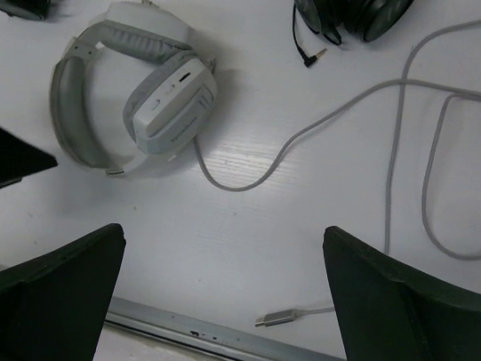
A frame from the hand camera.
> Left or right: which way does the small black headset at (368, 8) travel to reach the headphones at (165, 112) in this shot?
Left
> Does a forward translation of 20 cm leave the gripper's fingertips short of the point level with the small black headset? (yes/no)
Yes
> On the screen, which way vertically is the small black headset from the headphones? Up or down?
Up
